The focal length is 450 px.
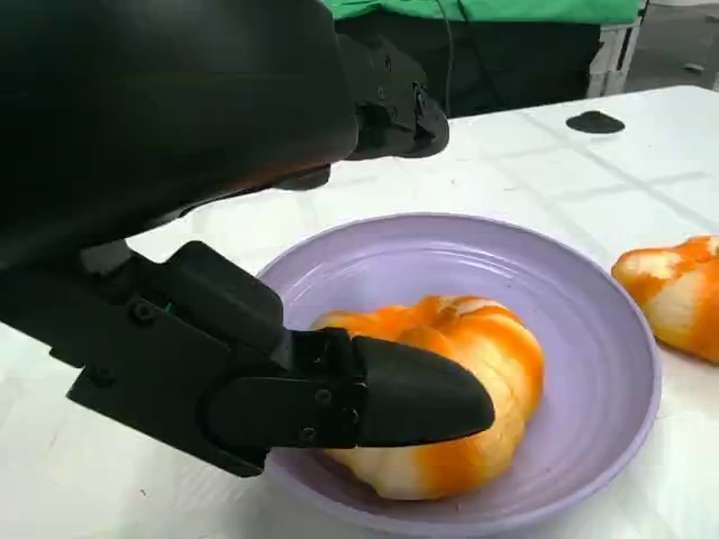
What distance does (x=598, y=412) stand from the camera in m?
0.191

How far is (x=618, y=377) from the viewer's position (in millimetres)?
199

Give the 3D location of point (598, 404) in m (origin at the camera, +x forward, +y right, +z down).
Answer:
(0.194, 0.103, 0.059)

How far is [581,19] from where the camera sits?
0.708 m

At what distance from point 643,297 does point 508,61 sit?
637 millimetres

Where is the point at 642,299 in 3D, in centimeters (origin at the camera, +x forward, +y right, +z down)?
(23.6, 14.9, 1.5)

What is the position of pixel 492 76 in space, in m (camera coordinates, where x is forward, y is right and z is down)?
(0.756, 0.218, -0.335)

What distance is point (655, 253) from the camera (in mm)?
243

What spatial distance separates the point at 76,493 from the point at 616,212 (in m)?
0.393

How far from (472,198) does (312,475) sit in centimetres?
29.0

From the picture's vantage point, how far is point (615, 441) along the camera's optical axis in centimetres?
16.9

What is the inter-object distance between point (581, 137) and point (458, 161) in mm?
148

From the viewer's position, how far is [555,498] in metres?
0.150

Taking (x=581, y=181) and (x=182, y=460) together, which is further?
(x=581, y=181)

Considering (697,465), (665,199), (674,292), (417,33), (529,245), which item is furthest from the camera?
(417,33)

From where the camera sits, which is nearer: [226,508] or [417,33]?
[226,508]

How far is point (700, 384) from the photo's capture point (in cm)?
21.2

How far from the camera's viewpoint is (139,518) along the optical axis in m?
0.182

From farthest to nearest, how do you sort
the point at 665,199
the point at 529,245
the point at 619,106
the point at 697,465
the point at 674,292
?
the point at 619,106 → the point at 665,199 → the point at 529,245 → the point at 674,292 → the point at 697,465

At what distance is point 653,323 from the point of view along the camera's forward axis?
23.2cm

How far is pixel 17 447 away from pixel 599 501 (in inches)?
10.55

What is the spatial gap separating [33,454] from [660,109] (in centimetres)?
68.3

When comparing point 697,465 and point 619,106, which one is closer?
point 697,465
